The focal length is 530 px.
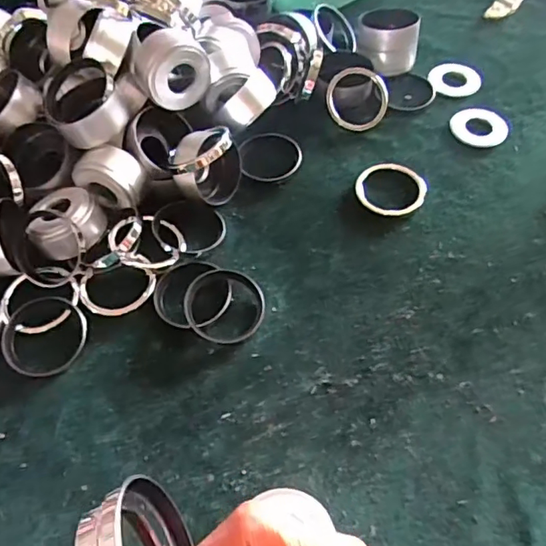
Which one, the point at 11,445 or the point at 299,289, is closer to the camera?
the point at 11,445

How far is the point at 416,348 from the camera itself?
0.438m

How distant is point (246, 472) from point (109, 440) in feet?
0.357

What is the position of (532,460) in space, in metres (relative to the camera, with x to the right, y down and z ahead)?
(0.188, 0.136, 0.385)

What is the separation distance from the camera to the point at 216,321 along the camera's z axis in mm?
453

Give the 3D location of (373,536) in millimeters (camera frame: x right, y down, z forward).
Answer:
(69, 180, 363)

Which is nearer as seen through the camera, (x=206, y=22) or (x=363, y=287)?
(x=363, y=287)

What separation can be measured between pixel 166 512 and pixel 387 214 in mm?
353

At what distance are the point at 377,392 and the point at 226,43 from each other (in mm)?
381

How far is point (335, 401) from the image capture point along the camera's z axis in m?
0.414

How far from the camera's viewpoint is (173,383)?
0.430 m

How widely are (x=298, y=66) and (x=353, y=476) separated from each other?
0.420 meters

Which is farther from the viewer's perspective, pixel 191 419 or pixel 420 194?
pixel 420 194

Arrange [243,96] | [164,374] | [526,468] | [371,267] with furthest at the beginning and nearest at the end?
[243,96] > [371,267] > [164,374] > [526,468]

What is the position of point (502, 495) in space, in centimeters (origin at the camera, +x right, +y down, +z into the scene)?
(16.2, 15.7, 37.4)

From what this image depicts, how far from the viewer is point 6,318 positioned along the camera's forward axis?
17.82 inches

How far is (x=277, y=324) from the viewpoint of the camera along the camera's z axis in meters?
0.452

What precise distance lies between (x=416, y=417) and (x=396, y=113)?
34.3cm

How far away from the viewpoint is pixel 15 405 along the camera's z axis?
16.59 inches

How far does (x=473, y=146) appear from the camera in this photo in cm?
56.0

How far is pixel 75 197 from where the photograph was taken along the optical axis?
1.587ft

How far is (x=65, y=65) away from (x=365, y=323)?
369mm

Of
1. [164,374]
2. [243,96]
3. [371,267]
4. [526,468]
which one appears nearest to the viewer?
[526,468]
